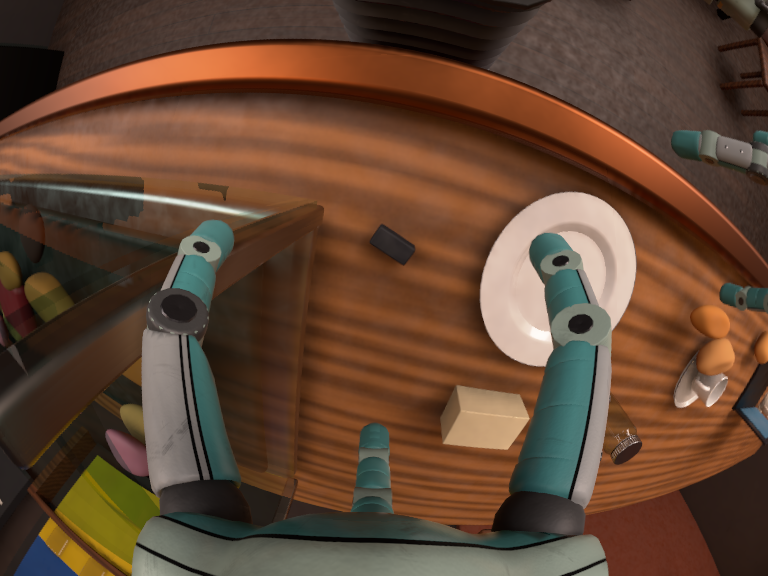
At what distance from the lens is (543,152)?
30.9 cm

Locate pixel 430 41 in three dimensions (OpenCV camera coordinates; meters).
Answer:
(0.076, -0.402, 0.364)

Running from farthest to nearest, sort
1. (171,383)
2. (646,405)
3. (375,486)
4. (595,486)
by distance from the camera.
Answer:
(595,486)
(646,405)
(375,486)
(171,383)

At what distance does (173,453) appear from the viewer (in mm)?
39

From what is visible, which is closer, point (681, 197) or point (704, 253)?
point (681, 197)

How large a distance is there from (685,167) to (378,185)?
2.14 meters

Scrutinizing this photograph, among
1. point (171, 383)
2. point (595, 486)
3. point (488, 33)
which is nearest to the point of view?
point (171, 383)

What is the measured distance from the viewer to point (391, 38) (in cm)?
37.3

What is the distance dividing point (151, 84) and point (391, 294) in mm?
478

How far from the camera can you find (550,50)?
0.98m

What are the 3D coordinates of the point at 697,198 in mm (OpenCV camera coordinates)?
(480, -137, 256)

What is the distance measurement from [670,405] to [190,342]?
2.953ft

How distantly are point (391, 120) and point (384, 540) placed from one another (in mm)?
368

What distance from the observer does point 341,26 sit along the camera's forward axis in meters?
1.04

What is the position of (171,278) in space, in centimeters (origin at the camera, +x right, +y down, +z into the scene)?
(-6.3, -0.3, 7.3)

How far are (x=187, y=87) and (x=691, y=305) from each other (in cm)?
92.0

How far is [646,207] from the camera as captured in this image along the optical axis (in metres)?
0.31

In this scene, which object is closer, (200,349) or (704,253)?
(200,349)

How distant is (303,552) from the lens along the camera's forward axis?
19 millimetres

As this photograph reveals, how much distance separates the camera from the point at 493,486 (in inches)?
22.01

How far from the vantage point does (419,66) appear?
254 mm

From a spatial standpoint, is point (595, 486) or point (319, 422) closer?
point (319, 422)

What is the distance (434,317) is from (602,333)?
34.6 centimetres
